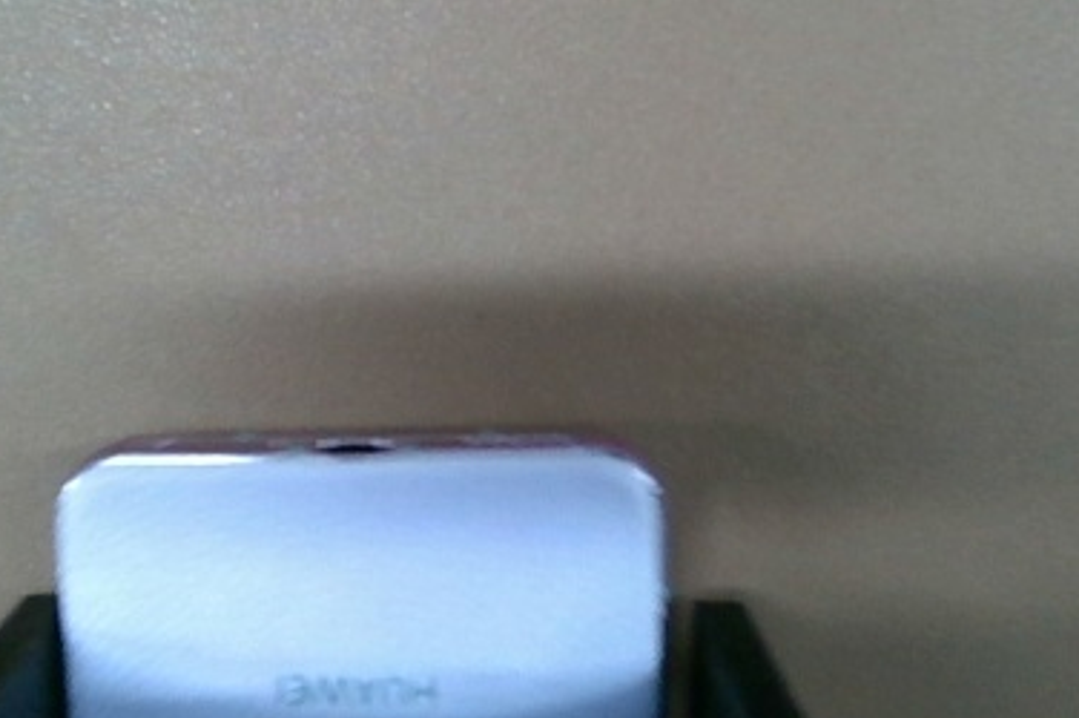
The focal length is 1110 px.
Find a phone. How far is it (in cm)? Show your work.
Location: (365, 659)
Opposite edges: (67, 674), (661, 674)
Apparent size = 661 − 67 = 594 px
True size ≈ 7.1 cm
Distance = focal length × true size / apparent size = 1110 × 7.1 / 594 = 13.3 cm
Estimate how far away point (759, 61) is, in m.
0.150
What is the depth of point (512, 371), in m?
0.151
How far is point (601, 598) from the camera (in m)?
0.132
